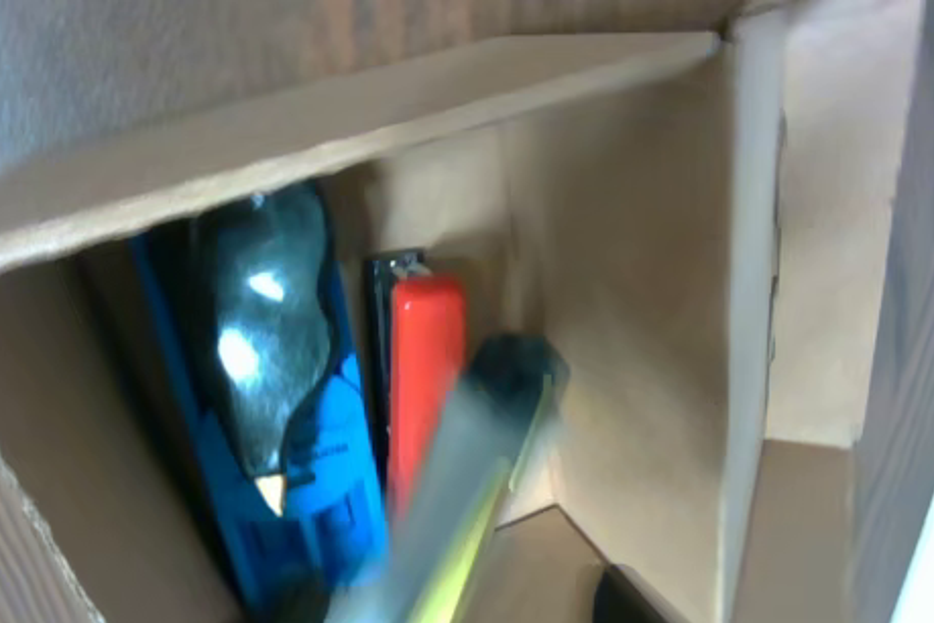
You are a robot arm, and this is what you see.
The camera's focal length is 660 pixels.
Which is nearer to bumping into the bottom border of the picture: the red marker at (x=426, y=296) or the blue package at (x=326, y=540)?
=> The blue package
Were the photo printed and hung upside down on a wall, which of the blue package at (x=326, y=540) or the red marker at (x=426, y=296) would be seen nearer the ceiling?
=> The blue package
